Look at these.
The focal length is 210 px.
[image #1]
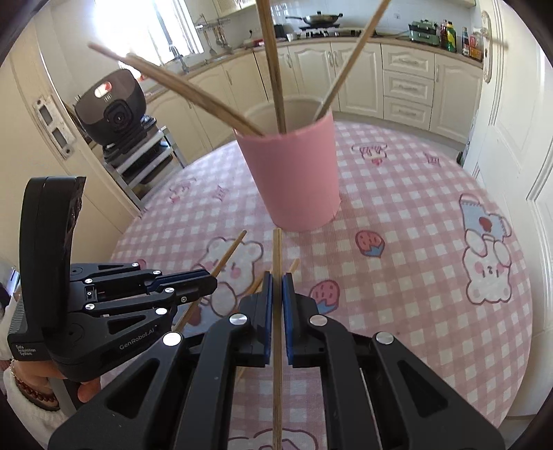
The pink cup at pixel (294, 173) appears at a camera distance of 15.5 cm.
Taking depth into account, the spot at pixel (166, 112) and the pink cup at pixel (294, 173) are 153.8 cm apart.
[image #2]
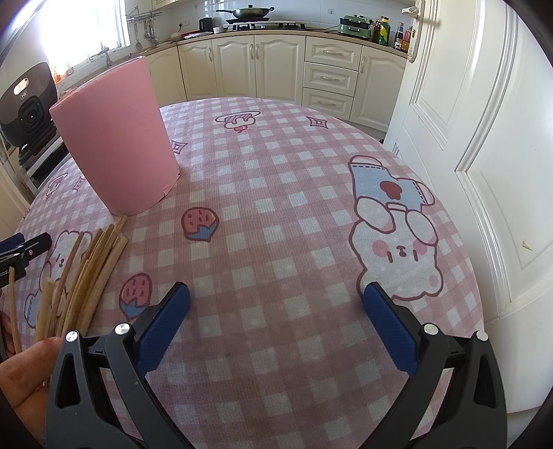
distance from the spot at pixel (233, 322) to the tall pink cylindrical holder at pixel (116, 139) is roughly 12.9 cm
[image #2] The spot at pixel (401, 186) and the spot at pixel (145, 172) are 20.3 cm apart.
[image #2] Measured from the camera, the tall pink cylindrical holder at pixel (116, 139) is 9.6 cm away.
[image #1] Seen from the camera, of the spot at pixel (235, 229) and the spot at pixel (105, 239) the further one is the spot at pixel (105, 239).
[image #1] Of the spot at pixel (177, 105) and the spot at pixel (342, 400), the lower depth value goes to the spot at pixel (342, 400).
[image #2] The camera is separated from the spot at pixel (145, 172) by 12.9 cm.
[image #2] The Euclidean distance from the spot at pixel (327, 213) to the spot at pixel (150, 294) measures 12.6 cm.
